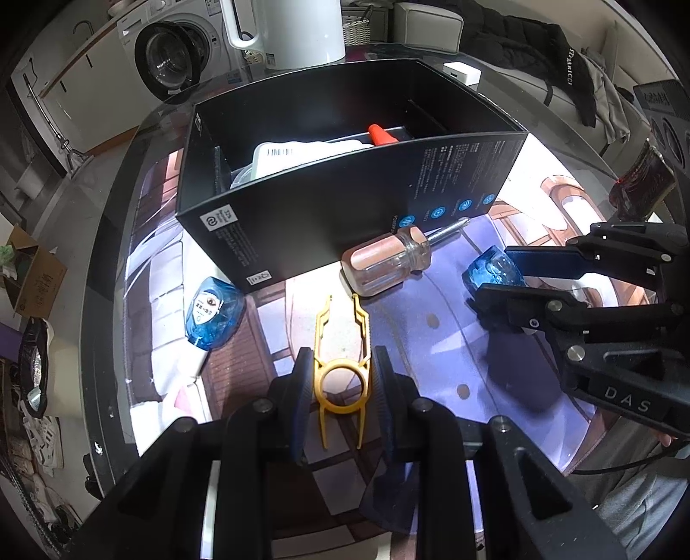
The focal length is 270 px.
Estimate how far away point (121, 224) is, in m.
0.184
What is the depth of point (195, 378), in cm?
12.5
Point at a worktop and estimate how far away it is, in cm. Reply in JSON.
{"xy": [431, 345], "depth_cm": 12.9}
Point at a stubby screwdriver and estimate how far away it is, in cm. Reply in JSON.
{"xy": [388, 263], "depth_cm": 12.6}
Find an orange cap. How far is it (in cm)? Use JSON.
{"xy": [382, 134], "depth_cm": 17.5}
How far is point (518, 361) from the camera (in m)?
0.122
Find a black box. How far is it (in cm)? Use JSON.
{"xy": [345, 194], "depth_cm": 10.1}
